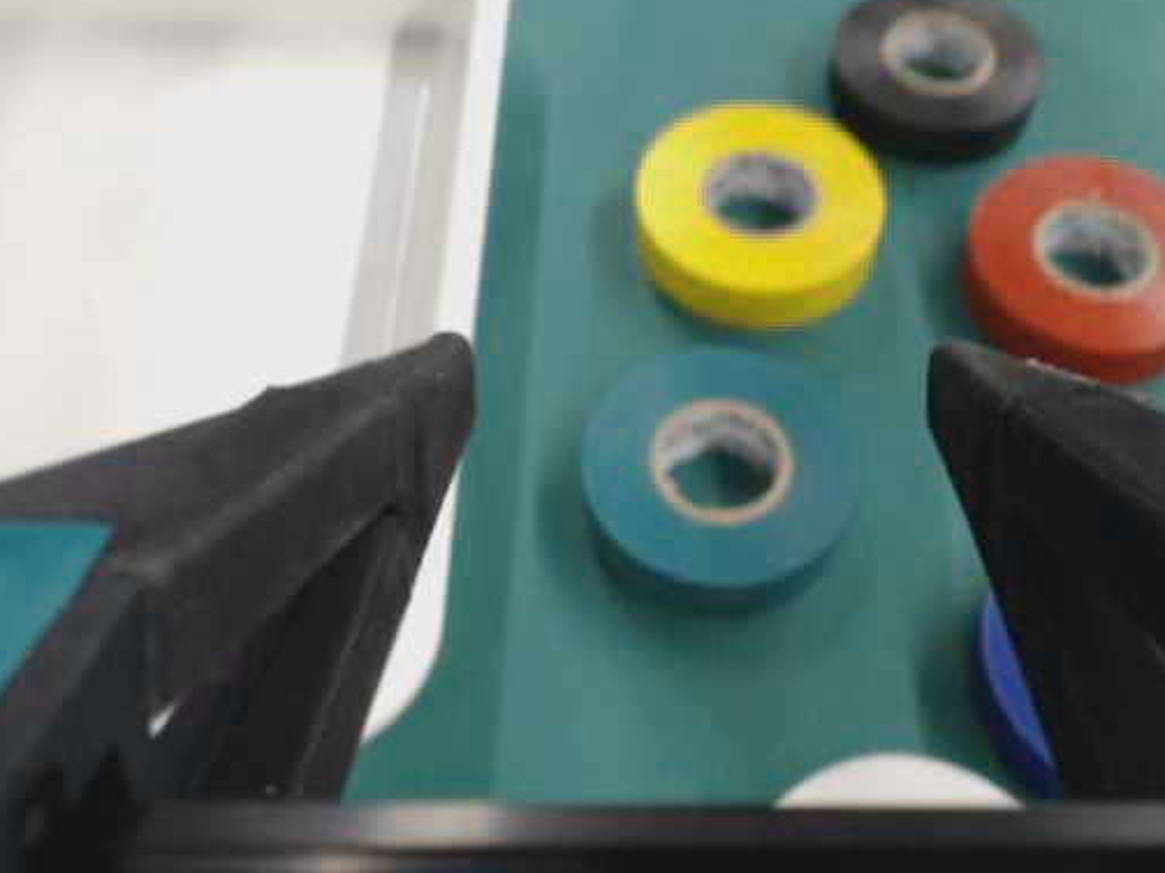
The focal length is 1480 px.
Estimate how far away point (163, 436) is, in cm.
12.2
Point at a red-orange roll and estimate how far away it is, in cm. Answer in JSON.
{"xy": [1096, 272], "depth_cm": 45.1}
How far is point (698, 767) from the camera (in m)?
0.350
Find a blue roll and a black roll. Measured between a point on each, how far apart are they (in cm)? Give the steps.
Blue roll: pixel (705, 559), depth ≈ 36.5 cm
Black roll: pixel (936, 68), depth ≈ 49.7 cm
Gap across the image ≈ 16.4 cm
Depth gap = 49.7 - 36.5 = 13.2 cm
Total distance = √(gap across the image² + depth gap²) = √(16.4² + 13.2²) = 21.1 cm
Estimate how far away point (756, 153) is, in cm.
44.9
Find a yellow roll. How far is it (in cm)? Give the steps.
Pixel: (781, 272)
Edge pixels: (638, 215), (883, 215)
Apparent size = 883 - 638 = 245 px
Physical size ≈ 7.2 cm
Depth = focal length · physical size / apparent size = 1480 · 7.2 / 245 = 43.5 cm
